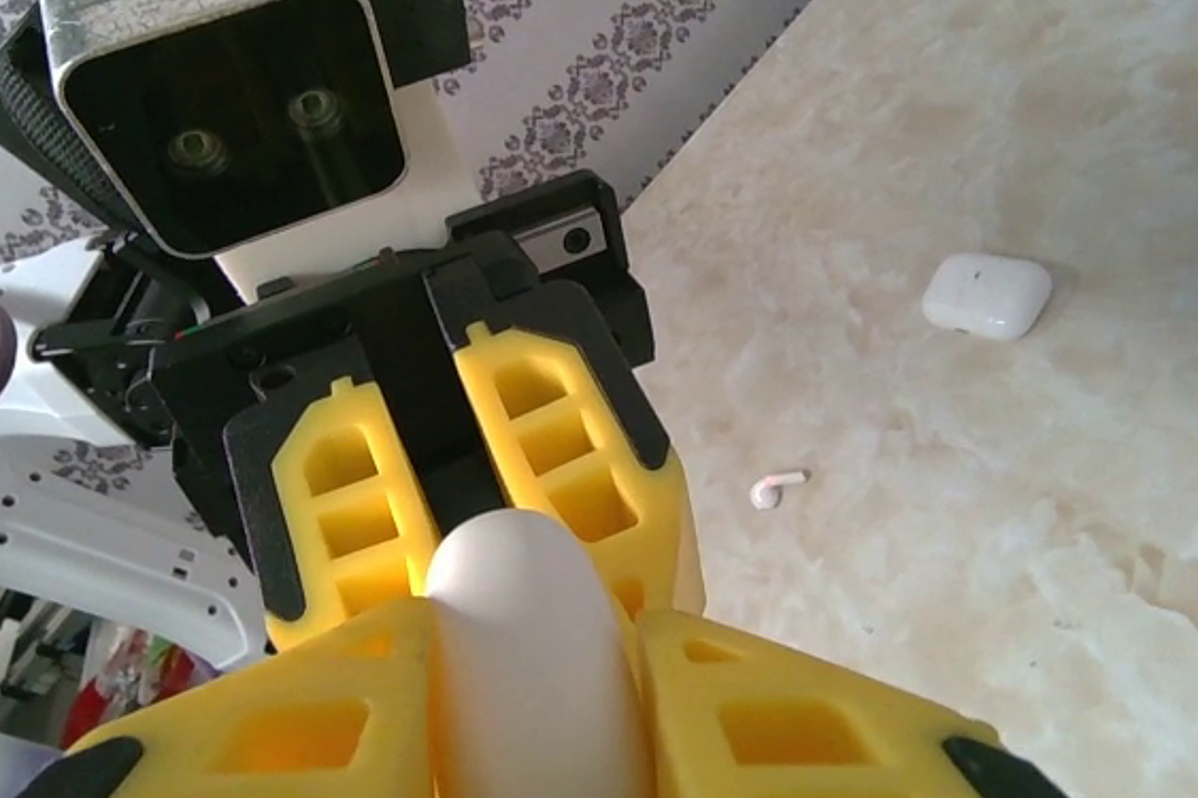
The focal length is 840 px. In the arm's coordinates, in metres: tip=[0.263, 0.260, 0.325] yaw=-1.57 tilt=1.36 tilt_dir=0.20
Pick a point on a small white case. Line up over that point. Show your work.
Small white case: at (990, 296)
Spot straight below the gripper: (548, 648)
Gap right in the picture ≈ 0.046 m
Gap up in the picture ≈ 0.279 m
Picture right, in the arm's axes = (cos(yaw), sin(yaw)) = (cos(-1.57), sin(-1.57)) = (0.001, -1.000)
Picture up, in the arm's axes = (-sin(yaw), cos(yaw)) = (1.000, 0.001)
Move = gap right × picture right + gap up × picture up = 0.046 × (0.001, -1.000) + 0.279 × (1.000, 0.001) = (0.279, -0.046) m
Goal = tip + move = (0.263, 0.260) + (0.279, -0.046) = (0.542, 0.214) m
Length of the move = √(0.279² + (-0.046)²) = 0.283 m
Lined up already (within 0.02 m)? 0.283 ≥ 0.02, so no
